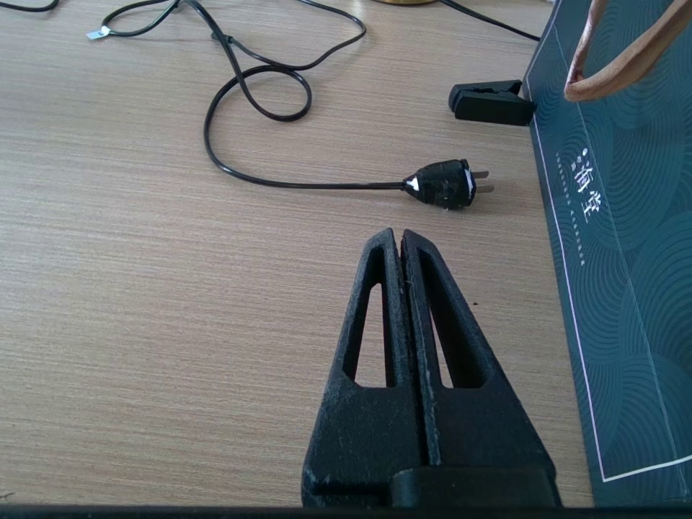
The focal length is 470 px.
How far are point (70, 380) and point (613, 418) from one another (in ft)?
0.752

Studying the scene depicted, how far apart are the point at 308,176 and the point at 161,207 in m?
0.080

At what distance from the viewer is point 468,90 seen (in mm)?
274

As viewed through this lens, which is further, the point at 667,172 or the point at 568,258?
the point at 568,258

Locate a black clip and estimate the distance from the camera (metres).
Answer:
(491, 102), 0.272 metres

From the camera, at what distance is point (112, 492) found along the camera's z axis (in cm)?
18.4

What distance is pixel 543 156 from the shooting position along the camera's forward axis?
0.259 metres

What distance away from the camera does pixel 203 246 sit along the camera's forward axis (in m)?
0.239

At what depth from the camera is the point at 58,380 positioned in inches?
8.14

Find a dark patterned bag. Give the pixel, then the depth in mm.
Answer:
(689, 253), 151 mm

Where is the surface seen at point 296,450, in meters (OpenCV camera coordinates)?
(-0.021, 0.080, 0.197)

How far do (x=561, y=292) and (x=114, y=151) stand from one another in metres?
0.258

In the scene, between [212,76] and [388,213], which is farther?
[212,76]

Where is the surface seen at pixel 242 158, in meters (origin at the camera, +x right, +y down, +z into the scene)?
(-0.059, -0.058, 0.268)

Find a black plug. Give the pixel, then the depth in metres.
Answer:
[444,183], 0.240 metres

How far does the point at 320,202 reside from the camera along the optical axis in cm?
25.0

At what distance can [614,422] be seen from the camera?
7.14 inches

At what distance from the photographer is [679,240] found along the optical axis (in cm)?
15.7

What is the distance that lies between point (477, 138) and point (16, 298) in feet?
0.846
